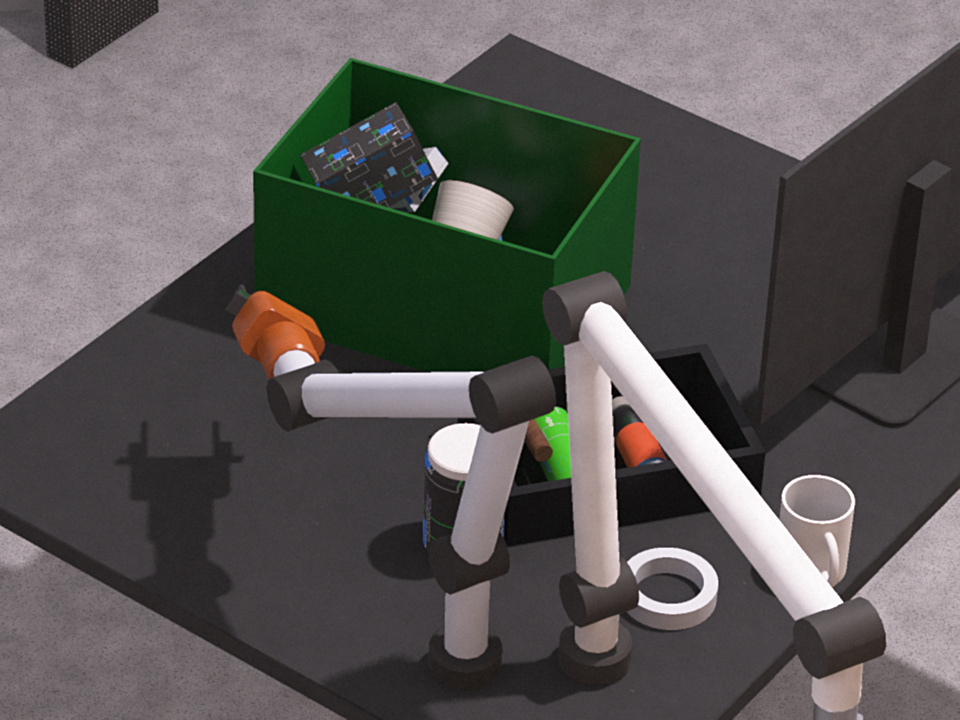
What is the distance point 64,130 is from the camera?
5820 millimetres

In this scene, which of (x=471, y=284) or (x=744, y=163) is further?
(x=744, y=163)

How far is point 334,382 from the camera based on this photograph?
367.2 centimetres

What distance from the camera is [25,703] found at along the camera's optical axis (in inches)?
188.45

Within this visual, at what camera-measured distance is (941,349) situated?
420.9cm

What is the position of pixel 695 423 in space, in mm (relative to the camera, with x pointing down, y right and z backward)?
(61, 209, -3419)

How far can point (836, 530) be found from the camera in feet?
12.60

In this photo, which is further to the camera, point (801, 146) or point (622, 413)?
point (801, 146)

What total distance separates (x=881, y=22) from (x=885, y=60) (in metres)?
0.12

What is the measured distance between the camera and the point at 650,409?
344.2cm

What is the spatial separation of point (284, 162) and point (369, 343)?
236mm

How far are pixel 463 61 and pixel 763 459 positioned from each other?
85.40 inches

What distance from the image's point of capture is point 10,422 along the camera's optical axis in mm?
4070

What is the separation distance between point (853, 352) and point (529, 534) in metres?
0.52

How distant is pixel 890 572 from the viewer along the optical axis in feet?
16.54

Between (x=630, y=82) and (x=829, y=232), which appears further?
(x=630, y=82)

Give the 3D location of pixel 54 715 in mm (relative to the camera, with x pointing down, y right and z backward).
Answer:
(480, -575, -4771)
